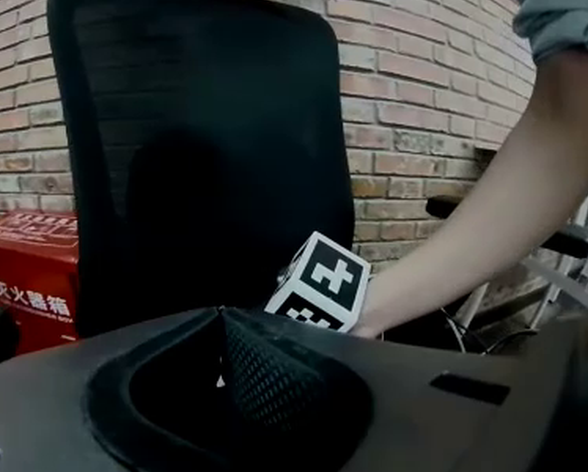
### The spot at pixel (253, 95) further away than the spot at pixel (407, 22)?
No

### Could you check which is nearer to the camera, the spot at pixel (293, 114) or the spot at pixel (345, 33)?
The spot at pixel (293, 114)

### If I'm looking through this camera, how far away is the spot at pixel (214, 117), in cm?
30.1 cm

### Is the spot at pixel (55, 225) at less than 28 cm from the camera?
No

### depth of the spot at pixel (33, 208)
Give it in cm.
37.7 cm

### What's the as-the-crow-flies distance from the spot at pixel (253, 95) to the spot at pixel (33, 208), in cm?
63.5 cm

